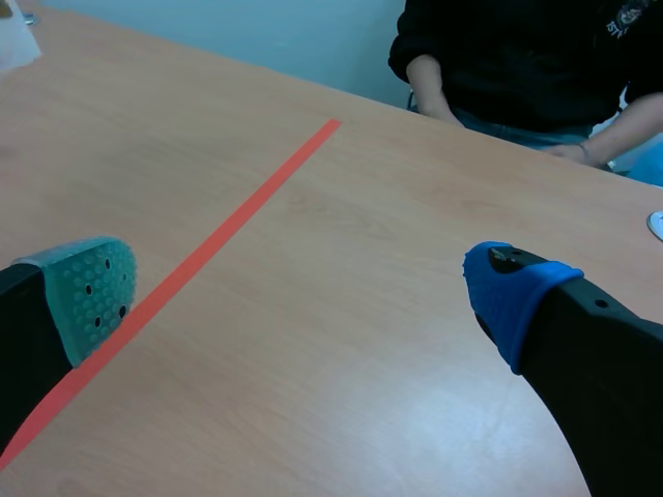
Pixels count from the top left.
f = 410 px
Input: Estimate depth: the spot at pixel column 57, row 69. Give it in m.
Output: That's 0.638 metres.
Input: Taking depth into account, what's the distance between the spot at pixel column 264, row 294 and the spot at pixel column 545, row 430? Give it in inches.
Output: ~10.1 inches
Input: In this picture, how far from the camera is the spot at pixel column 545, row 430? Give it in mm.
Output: 310 millimetres from the camera.
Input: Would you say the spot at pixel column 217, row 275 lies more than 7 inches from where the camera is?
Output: yes
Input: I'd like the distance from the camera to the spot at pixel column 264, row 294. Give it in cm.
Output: I'd estimate 37.6 centimetres.
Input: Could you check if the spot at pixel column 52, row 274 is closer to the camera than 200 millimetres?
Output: yes
